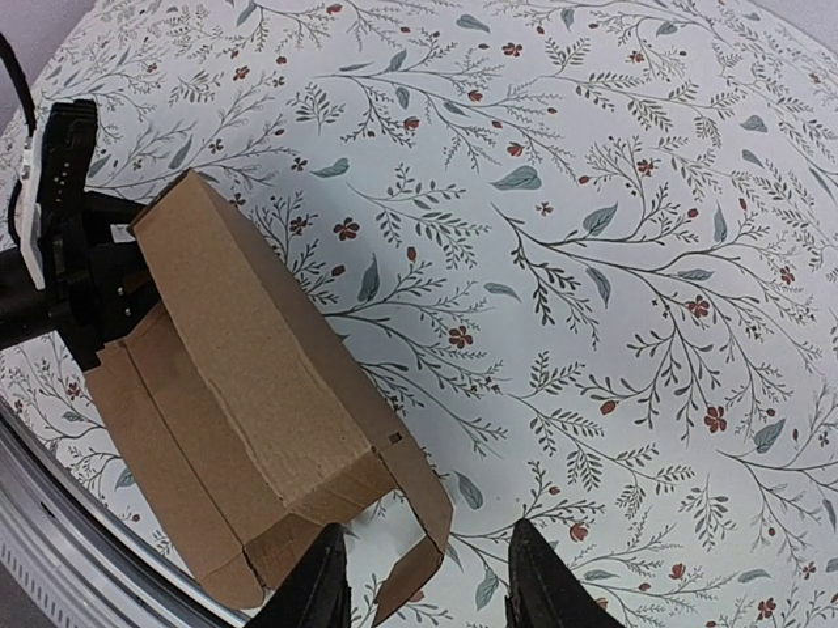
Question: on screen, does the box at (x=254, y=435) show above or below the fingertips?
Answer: above

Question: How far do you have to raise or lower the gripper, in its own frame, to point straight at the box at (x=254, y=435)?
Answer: down by 35 millimeters

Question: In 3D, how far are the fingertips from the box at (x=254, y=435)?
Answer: about 111 millimeters

